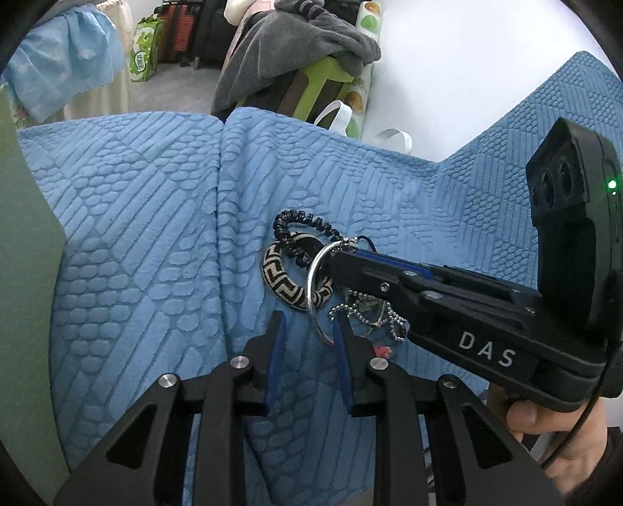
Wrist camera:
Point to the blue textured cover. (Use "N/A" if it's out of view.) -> <156, 241>
